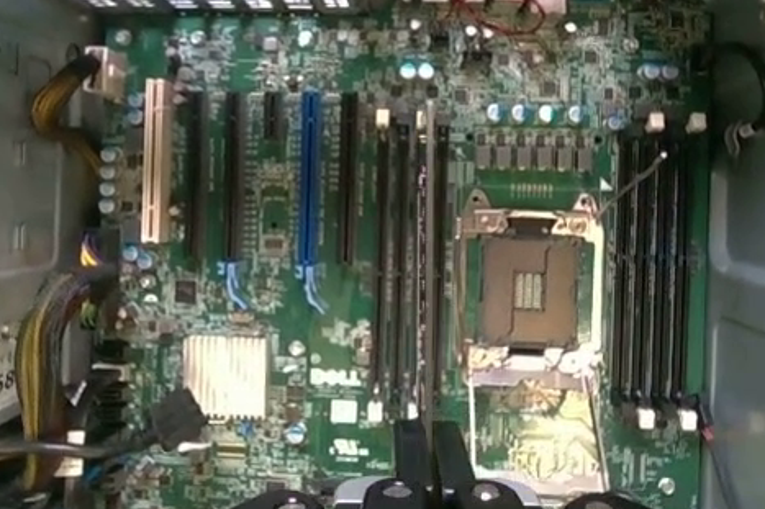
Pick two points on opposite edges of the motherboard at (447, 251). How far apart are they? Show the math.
Physical span ~ 30.7 cm
Opposite edges: (121, 262), (705, 243)
Span in the image = sqrt((705 - 121)**2 + (262 - 243)**2) = 584 px
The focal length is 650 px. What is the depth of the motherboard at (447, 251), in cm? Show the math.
Distance = focal length * physical span / span in the image = 650 * 30.7 / 584 = 34.2 cm
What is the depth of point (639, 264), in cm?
33.2
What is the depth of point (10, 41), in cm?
28.2
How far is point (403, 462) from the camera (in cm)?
11.5
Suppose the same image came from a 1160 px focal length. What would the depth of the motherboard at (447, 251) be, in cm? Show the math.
Distance = focal length * physical span / span in the image = 1160 * 30.7 / 584 = 61.0 cm
